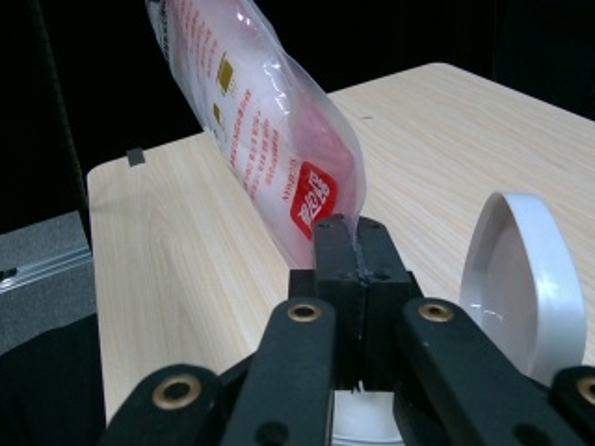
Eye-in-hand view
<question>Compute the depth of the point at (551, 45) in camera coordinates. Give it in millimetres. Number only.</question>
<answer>1318</answer>
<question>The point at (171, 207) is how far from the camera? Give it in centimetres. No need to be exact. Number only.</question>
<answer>46</answer>
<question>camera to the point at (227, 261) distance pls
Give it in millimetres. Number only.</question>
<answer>384</answer>
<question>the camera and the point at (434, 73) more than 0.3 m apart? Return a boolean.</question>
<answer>true</answer>
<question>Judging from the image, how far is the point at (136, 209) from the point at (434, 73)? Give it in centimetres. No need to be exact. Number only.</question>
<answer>50</answer>
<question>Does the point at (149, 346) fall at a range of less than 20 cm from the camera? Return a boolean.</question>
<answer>false</answer>
